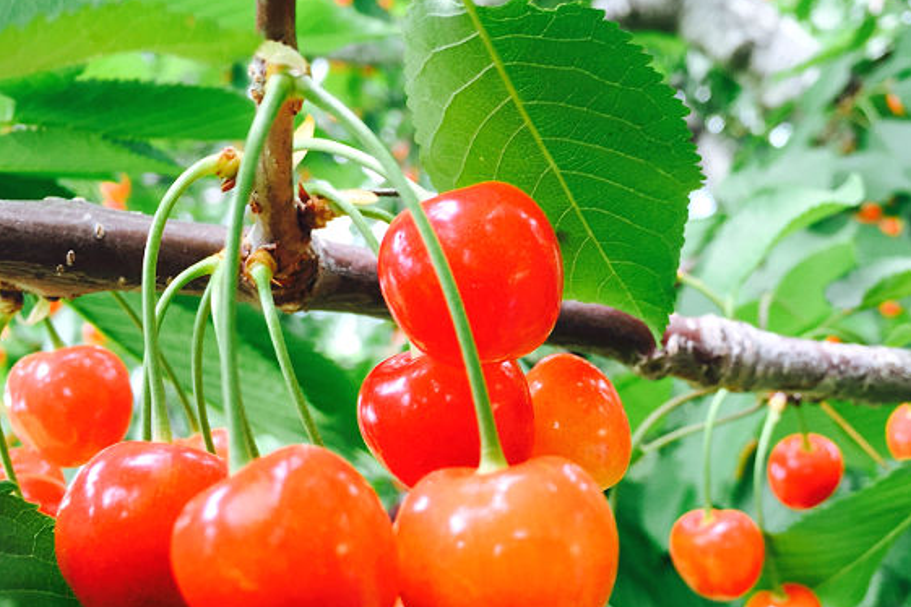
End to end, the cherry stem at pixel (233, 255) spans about 0.04 m.
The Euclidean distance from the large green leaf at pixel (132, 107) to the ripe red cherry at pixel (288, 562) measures 0.15 m.
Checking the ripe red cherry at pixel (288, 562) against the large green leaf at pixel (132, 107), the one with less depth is the ripe red cherry.
